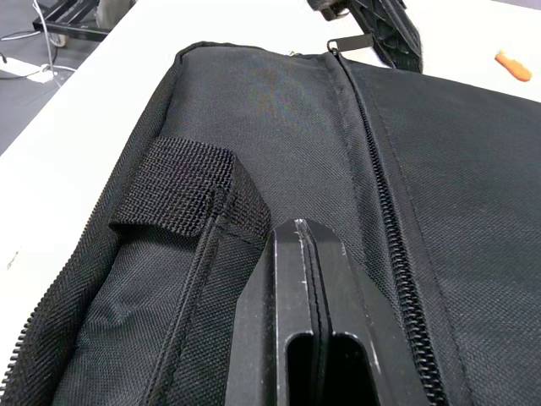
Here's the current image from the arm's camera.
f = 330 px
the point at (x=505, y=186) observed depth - 13.1 centimeters
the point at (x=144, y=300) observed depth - 8.8 centimeters
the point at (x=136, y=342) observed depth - 7.9 centimeters
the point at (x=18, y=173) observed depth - 17.0 centimeters
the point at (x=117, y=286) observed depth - 9.4 centimeters
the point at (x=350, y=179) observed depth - 12.1 centimeters
